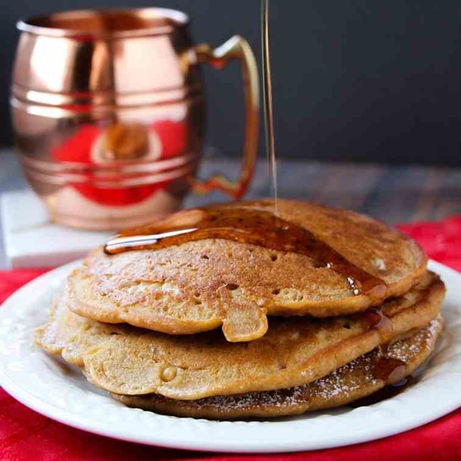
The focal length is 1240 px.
The distance between the lens and the mug rim at column 140, row 13 is 65.0 cm.
Measured from the camera, the copper mug at column 119, row 114 is 59.0 cm away.
The stack of pancakes at column 251, row 319 appears at a camera distance of 40.4 cm.
The copper mug handle at column 250, row 111 is at a depth of 62.9 cm.
